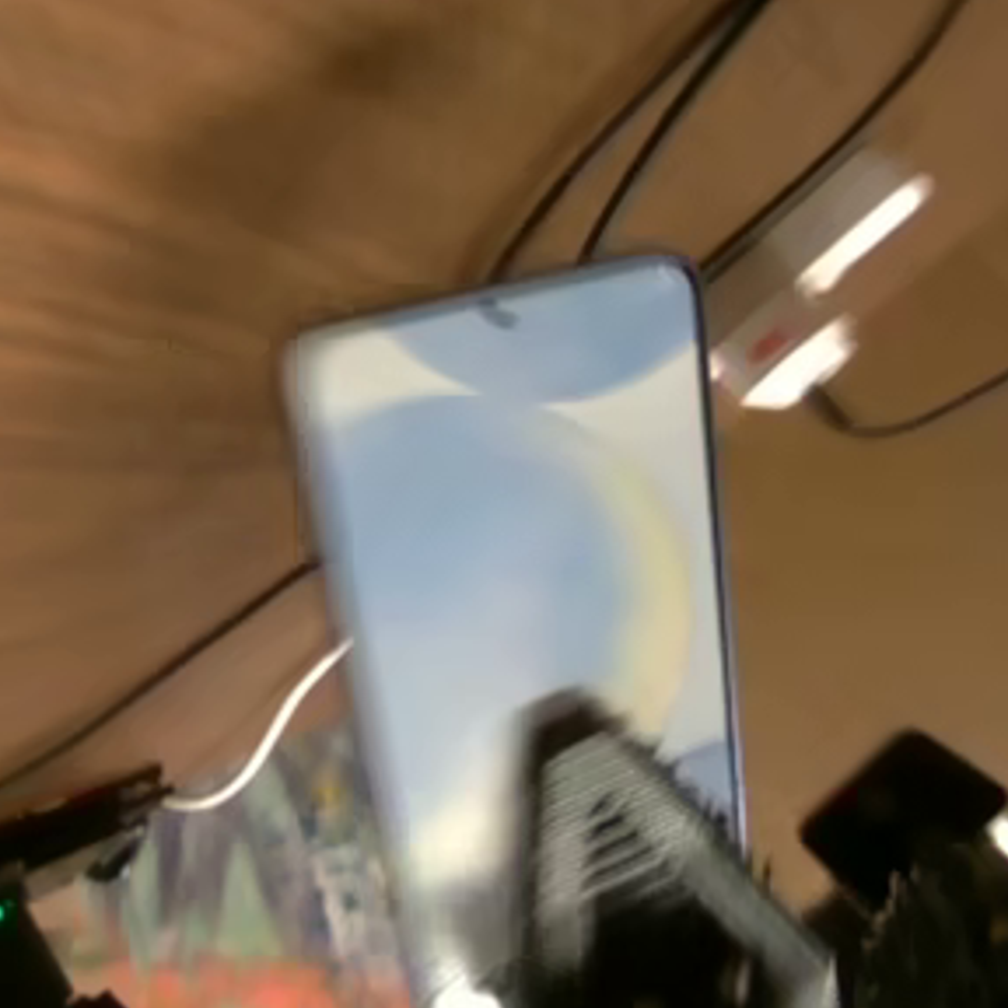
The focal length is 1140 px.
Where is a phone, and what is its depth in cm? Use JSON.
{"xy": [498, 404], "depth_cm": 19.9}
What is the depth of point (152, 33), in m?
0.18
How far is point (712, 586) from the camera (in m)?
0.22
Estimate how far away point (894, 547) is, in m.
0.83
